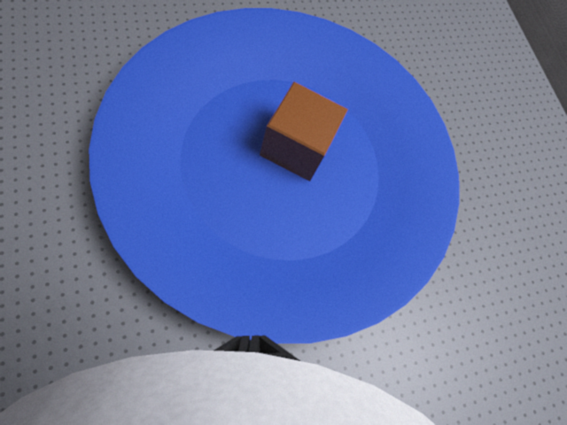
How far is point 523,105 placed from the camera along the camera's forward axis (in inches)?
14.39

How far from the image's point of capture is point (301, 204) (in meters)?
0.29

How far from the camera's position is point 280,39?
1.057ft

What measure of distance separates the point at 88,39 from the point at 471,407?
15.16 inches

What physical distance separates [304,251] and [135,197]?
11.7 cm

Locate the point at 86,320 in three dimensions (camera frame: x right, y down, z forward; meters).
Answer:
(-0.119, 0.065, 0.238)

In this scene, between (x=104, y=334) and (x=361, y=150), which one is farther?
(x=361, y=150)

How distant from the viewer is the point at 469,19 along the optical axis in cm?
39.4

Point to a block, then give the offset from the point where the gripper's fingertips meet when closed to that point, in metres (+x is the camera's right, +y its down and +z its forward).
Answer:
(301,131), offset (0.021, -0.090, 0.147)

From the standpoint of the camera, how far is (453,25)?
38.7 cm

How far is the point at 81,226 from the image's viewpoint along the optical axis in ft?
0.84

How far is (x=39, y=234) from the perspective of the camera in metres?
0.25

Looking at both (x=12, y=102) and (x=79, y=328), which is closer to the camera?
(x=79, y=328)

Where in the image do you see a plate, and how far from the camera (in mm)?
(254, 212), 278 mm

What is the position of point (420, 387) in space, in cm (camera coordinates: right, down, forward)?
(9.0, 11.5, 25.9)

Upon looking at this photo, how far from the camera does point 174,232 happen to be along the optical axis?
0.26 m

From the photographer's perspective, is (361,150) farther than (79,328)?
Yes

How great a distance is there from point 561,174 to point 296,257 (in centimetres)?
25.3

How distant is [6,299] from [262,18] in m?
0.27
